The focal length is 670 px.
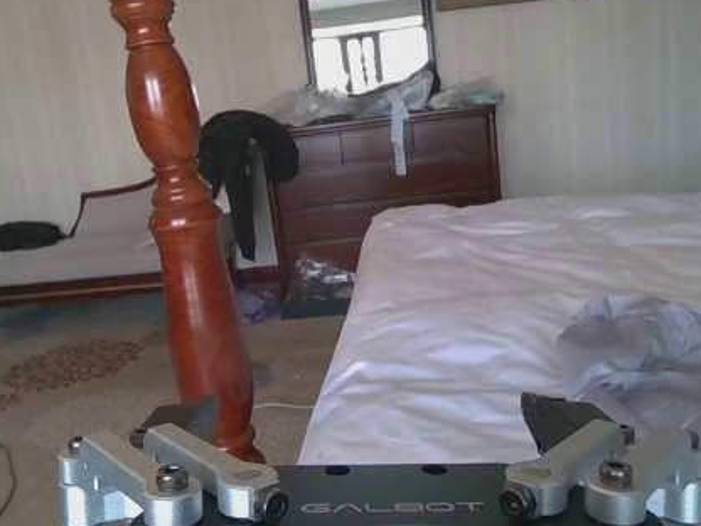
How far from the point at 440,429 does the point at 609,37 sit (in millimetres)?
3506

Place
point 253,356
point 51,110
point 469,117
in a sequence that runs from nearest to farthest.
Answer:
1. point 253,356
2. point 469,117
3. point 51,110

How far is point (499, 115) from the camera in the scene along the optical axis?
3692 millimetres

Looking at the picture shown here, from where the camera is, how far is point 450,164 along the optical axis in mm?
3288

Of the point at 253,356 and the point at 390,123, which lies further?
the point at 390,123

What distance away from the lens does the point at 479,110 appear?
10.551ft

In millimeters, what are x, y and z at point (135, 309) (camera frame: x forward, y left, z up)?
(3610, 1174, -253)

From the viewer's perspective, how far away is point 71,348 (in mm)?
3068

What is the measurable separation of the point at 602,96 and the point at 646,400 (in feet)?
11.180

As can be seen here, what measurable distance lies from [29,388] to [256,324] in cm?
101.2

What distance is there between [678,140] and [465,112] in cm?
132.0

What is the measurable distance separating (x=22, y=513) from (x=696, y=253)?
1.711 meters

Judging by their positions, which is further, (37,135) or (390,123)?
(37,135)

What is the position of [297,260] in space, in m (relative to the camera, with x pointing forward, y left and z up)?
(3.448, 0.274, 0.014)

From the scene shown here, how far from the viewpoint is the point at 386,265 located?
51.14 inches

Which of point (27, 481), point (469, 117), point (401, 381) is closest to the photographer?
point (401, 381)

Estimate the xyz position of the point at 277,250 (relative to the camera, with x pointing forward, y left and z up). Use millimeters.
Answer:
(3444, 378, 66)

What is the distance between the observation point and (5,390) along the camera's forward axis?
2.621 m

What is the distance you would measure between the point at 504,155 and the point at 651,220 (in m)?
2.361

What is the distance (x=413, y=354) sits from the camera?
2.669 feet

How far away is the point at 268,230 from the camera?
11.649 ft

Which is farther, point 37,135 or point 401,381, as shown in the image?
point 37,135

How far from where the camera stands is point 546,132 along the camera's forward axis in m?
3.699
